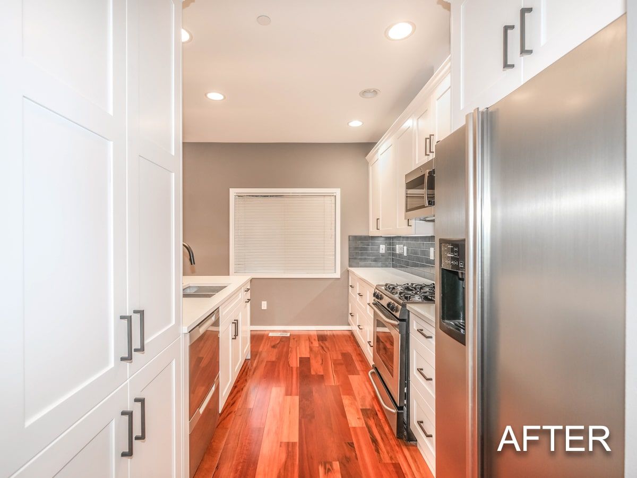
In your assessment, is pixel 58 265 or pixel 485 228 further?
pixel 485 228

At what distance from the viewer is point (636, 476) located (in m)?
0.58

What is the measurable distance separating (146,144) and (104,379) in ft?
2.54

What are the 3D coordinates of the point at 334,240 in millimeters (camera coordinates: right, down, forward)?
(234, 19, 4699)

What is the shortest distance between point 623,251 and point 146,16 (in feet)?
5.09

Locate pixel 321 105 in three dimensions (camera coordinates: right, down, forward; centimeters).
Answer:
(3, -135, 328)

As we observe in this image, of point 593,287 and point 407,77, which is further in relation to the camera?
point 407,77

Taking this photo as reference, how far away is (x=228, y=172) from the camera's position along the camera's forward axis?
15.3 ft

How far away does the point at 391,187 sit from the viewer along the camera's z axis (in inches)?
134

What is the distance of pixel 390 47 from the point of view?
2264 millimetres

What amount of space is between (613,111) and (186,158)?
4.80 m

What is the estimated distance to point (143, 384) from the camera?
3.77 feet

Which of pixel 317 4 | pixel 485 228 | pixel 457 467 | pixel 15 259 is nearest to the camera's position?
pixel 15 259

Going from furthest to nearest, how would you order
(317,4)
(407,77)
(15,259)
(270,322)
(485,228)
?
1. (270,322)
2. (407,77)
3. (317,4)
4. (485,228)
5. (15,259)

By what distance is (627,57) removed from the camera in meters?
0.59

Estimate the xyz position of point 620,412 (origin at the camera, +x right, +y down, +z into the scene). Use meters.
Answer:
(0.57, 0.33, 0.61)

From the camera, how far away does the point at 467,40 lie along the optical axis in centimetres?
133

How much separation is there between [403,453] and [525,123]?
6.50 feet

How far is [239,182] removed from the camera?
466 cm

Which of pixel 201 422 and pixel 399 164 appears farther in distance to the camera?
pixel 399 164

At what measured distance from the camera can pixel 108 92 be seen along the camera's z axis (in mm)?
940

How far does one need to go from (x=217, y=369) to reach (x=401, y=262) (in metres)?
2.83

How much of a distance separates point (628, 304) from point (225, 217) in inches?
179
